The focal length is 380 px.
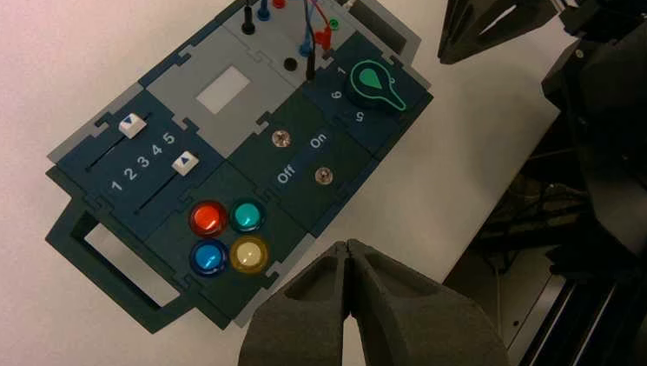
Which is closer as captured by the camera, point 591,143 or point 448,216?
point 591,143

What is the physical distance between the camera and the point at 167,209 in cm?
32.0

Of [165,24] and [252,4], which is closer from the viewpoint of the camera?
[252,4]

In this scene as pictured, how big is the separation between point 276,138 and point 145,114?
119 millimetres

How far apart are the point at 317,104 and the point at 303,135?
0.117 feet

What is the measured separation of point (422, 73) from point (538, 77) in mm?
184

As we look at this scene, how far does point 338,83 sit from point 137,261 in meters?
0.27

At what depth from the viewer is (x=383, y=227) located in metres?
0.45

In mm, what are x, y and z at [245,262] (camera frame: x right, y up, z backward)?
(-65, -67, -313)

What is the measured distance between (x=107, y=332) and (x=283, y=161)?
9.58 inches

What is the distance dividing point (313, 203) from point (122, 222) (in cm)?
16.4

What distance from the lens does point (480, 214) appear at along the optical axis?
0.48m

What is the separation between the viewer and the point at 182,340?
0.38m

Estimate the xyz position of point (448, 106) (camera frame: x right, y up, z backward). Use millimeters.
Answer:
(167, 102, -505)

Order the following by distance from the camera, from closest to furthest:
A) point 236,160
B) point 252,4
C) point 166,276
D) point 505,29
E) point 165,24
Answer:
point 505,29 < point 166,276 < point 236,160 < point 252,4 < point 165,24

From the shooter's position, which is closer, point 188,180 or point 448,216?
point 188,180

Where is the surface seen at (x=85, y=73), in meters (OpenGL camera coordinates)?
(-0.268, 0.123, -0.420)

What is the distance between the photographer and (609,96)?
1.224ft

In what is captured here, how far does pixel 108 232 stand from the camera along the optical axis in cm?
37.7

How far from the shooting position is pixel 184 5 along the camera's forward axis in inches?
18.28

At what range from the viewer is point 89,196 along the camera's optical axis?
310 mm

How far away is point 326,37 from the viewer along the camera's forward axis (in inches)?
14.49

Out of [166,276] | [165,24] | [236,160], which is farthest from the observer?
[165,24]
